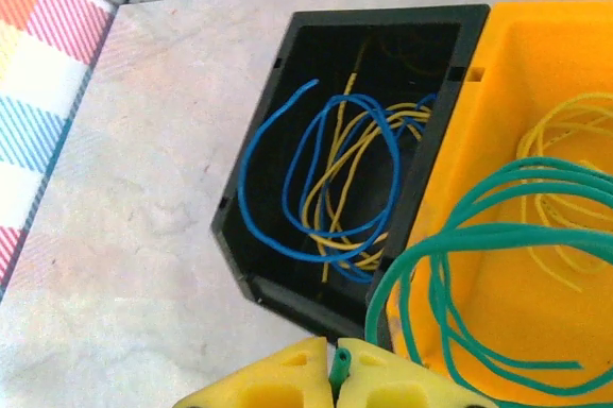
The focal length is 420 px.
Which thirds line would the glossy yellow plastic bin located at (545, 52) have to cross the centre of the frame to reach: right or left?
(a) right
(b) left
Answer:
(b)
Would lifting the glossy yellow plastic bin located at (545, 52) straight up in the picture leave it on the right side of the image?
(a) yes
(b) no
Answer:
(a)
